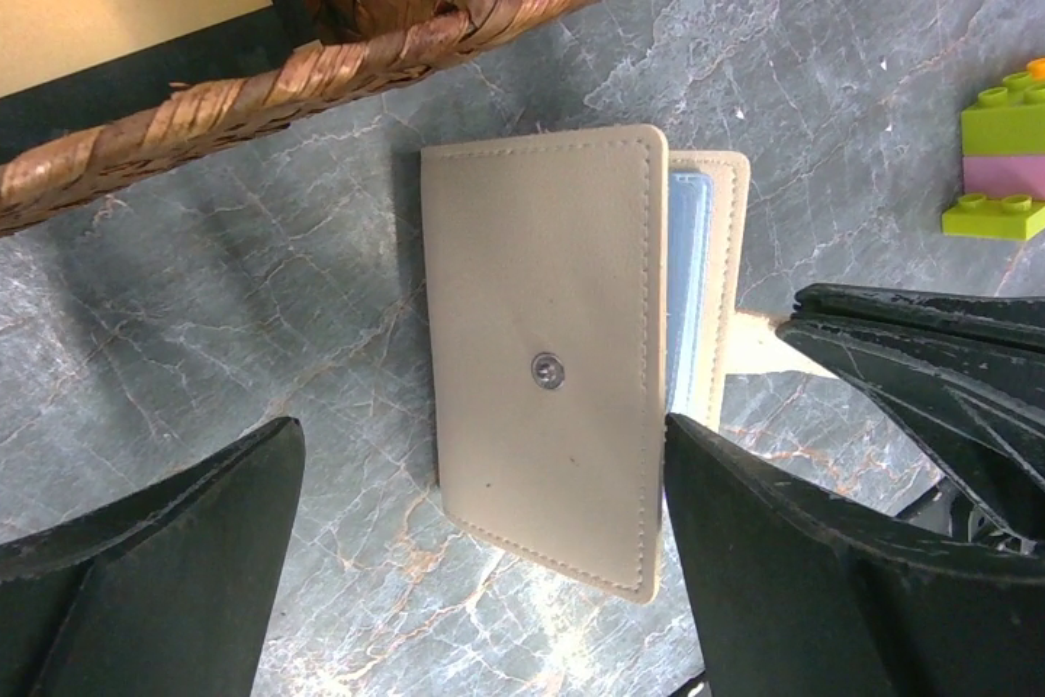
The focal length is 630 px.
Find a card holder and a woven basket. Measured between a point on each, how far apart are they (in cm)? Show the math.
Card holder: pixel (543, 204), depth ≈ 14.0 cm
Woven basket: pixel (407, 37), depth ≈ 8.4 cm
Offset across the image ≈ 2.5 cm
Depth offset = 14.0 - 8.4 = 5.6 cm
Distance = √(offset across the image² + depth offset²) = √(2.5² + 5.6²) = 6.1 cm
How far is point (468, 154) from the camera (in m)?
0.154
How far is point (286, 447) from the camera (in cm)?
13.5
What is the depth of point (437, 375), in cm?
18.0
